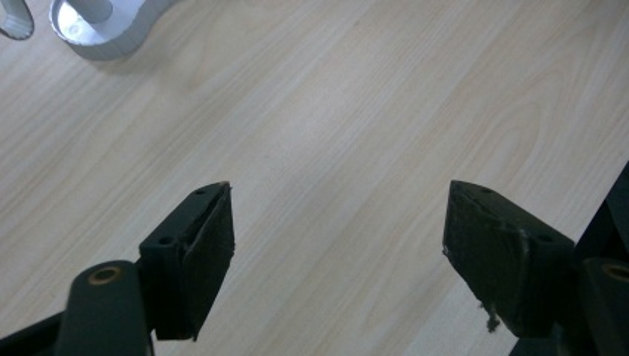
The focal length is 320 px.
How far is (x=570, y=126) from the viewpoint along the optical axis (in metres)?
0.198

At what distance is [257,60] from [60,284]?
6.94 inches

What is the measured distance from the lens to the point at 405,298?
6.90 inches

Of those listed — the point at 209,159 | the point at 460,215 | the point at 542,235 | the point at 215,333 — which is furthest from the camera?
the point at 209,159

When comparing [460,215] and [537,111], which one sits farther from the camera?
[537,111]

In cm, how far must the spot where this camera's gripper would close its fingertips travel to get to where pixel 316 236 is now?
7.5

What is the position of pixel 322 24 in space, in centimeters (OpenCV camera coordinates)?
(0.5, -10.5, 21.8)

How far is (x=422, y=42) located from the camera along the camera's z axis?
0.214 meters

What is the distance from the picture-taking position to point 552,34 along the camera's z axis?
21.4cm

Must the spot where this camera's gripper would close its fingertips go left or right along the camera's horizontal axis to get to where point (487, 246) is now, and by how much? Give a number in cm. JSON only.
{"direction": "right", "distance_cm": 3.3}

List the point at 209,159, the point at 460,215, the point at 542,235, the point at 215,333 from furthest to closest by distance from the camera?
1. the point at 209,159
2. the point at 215,333
3. the point at 460,215
4. the point at 542,235

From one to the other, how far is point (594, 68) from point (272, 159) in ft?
0.706

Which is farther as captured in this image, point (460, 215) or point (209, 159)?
point (209, 159)

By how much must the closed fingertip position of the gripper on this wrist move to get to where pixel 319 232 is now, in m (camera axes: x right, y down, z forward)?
(-0.007, 0.023, 0.071)

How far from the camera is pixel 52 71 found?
0.212 m

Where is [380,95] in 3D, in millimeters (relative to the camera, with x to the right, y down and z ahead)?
(42, -53, 205)

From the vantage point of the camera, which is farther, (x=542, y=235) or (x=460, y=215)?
(x=460, y=215)

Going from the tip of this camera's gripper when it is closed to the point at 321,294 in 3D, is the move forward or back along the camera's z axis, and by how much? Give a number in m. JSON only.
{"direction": "forward", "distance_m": 0.063}

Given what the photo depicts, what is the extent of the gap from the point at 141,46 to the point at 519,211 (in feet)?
0.777

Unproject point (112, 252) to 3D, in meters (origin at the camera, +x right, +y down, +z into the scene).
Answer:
(-0.116, 0.043, 0.183)

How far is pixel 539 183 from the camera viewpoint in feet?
0.621

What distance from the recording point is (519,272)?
67 mm

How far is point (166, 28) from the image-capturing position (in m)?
0.219

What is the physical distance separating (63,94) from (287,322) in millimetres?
202

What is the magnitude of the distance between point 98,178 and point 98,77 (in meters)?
0.069

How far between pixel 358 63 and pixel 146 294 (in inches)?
7.31

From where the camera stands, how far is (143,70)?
211 mm
